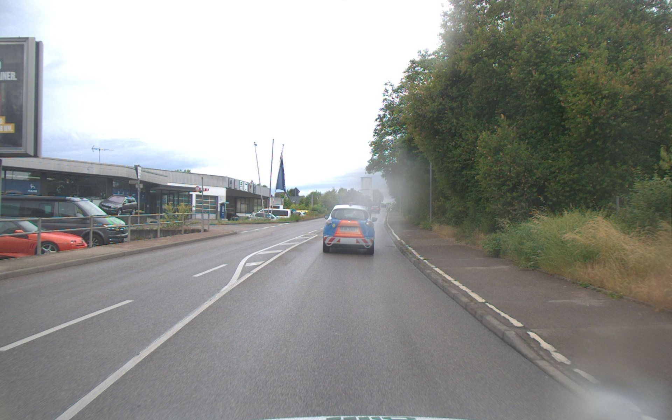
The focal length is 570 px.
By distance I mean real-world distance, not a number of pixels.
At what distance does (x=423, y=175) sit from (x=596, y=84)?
2547 centimetres

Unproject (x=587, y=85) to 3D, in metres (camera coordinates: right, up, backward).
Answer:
(7.12, 3.35, -16.38)

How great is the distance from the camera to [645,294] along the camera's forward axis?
843 cm

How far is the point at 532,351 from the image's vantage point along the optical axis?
6078 millimetres

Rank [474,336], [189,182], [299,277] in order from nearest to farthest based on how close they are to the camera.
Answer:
[474,336] → [299,277] → [189,182]

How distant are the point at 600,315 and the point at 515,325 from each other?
4.30 ft

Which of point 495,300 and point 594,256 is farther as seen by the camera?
point 594,256

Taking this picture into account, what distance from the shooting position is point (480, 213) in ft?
69.6

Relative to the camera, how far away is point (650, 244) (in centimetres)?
1007

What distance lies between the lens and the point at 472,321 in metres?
7.89

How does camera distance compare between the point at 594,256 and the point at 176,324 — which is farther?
the point at 594,256

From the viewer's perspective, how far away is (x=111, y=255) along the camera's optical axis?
15.0 m

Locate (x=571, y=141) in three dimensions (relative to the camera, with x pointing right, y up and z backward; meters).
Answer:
(7.27, 1.96, -17.89)

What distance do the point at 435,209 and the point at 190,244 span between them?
1684 centimetres

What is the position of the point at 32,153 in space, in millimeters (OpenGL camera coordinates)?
(-7680, 1265, -14060)

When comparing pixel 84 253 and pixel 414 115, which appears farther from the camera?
pixel 414 115

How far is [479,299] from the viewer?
9074mm

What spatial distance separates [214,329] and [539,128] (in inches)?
596

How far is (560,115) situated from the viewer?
19049 millimetres

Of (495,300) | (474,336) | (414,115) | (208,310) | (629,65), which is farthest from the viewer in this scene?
(414,115)

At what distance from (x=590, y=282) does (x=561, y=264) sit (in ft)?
4.30

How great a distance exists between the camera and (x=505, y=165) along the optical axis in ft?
58.8

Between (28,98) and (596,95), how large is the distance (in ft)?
49.7
